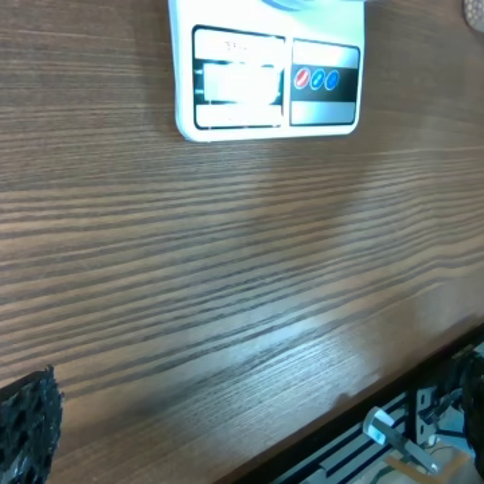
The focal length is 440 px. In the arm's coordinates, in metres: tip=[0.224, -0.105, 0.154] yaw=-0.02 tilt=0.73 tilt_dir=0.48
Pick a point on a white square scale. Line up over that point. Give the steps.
White square scale: at (266, 58)
Spot straight below the gripper: (69, 270)
Gap right in the picture ≈ 0.114 m
Gap up in the picture ≈ 0.122 m
Picture right, in the arm's axes = (cos(yaw), sin(yaw)) = (cos(-0.02), sin(-0.02)) = (1.000, -0.020)
Picture up, in the arm's axes = (-sin(yaw), cos(yaw)) = (0.020, 1.000)
Move = gap right * picture right + gap up * picture up = 0.114 * (1.000, -0.020) + 0.122 * (0.020, 1.000) = (0.116, 0.120) m
Goal = tip + move = (0.224, -0.105) + (0.116, 0.120) = (0.340, 0.015) m
Length of the move = sqrt(0.116^2 + 0.120^2) = 0.167 m
Lined up to begin with (within 0.02 m)? 0.167 >= 0.02, so no
